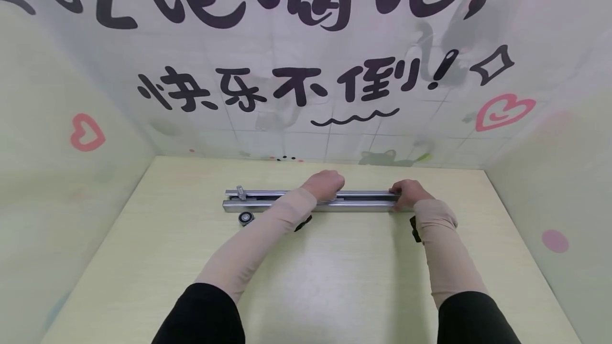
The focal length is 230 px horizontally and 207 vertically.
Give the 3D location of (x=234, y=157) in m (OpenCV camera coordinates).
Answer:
(-0.237, -0.043, 0.678)

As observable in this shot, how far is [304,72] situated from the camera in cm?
43.4

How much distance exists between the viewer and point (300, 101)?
1.613ft

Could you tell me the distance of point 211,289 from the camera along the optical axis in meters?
0.262

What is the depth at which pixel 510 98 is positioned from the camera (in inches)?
19.43

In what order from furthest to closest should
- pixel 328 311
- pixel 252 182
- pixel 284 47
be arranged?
pixel 252 182 > pixel 328 311 > pixel 284 47

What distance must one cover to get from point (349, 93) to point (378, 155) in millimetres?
250

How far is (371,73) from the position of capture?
433 mm

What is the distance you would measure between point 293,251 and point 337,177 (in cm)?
21.0

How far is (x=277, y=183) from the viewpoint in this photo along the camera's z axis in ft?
2.025

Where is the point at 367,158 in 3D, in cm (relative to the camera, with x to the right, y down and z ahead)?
(15.6, -3.7, 67.0)

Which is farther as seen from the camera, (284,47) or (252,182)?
(252,182)

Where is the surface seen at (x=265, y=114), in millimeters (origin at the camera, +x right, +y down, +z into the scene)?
(-113, -143, 531)

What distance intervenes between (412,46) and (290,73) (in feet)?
0.732

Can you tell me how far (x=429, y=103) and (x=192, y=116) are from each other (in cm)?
53.5

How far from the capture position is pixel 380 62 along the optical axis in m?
0.419

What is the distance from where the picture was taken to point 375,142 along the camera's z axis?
612 millimetres

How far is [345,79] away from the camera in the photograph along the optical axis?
0.447 meters

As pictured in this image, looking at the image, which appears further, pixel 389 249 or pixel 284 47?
pixel 389 249

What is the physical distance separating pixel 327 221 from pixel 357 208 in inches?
3.58

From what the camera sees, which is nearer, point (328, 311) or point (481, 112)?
point (328, 311)

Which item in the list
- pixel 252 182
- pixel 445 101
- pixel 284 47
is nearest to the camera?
pixel 284 47

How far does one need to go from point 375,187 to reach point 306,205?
447mm
